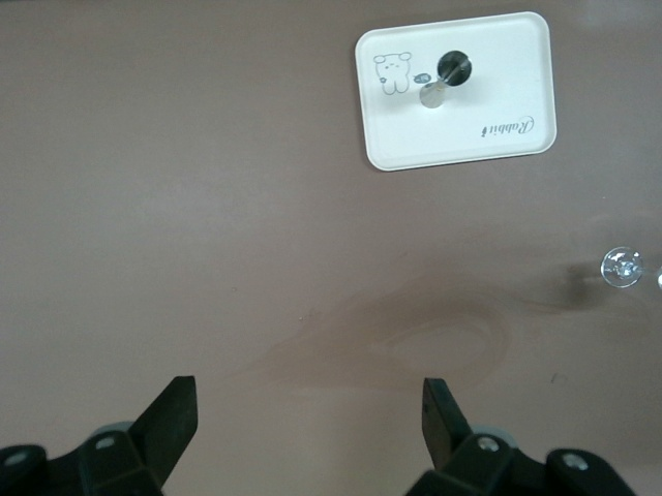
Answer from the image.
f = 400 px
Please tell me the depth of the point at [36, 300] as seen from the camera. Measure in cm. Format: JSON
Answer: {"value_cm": 66.5}
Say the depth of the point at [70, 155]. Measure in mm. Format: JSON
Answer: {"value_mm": 646}
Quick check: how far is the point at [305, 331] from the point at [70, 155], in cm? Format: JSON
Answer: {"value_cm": 47.9}
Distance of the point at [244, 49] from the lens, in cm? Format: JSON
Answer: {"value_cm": 63.5}
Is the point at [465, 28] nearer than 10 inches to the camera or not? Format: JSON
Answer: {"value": false}
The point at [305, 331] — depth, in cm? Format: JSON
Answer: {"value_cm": 67.4}
